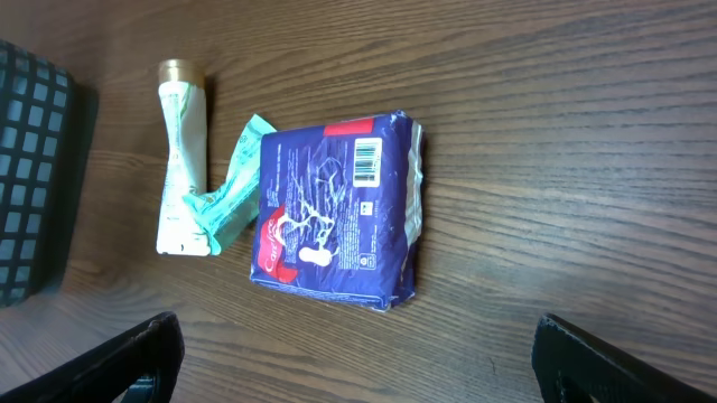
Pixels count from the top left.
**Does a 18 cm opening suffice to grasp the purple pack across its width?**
yes

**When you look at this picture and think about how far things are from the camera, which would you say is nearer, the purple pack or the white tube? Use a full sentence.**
Of the two, the purple pack and the white tube, the one nearest the camera is the purple pack.

